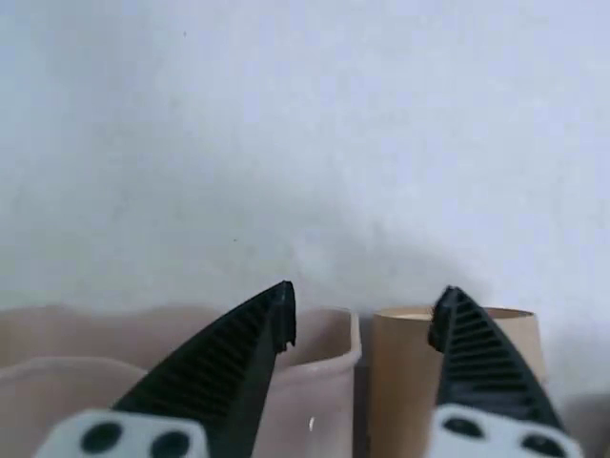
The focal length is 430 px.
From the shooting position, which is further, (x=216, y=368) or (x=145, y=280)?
(x=145, y=280)

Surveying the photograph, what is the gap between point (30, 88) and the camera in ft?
0.616

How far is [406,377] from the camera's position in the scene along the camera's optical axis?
0.135m

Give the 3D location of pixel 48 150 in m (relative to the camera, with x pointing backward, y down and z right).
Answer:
(-0.189, -0.035, -0.116)

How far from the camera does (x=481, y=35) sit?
0.169 metres

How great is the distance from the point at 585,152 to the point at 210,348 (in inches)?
6.17

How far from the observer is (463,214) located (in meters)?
0.172

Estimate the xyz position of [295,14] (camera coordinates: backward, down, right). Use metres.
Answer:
(-0.175, -0.087, -0.007)

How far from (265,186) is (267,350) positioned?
0.083 metres

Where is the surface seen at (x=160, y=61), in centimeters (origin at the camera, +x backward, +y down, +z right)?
(-18.2, -7.1, -6.4)

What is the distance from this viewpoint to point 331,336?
174mm

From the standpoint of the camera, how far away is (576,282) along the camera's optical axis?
0.170 m

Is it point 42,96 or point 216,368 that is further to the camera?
point 42,96

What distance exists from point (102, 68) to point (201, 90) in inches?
1.76

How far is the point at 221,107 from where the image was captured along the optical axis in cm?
18.0

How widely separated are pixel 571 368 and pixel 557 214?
0.062 meters

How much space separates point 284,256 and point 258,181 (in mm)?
33

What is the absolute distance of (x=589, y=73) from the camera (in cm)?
16.6

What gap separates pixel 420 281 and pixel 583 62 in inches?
4.14

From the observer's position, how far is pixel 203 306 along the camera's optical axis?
184 mm
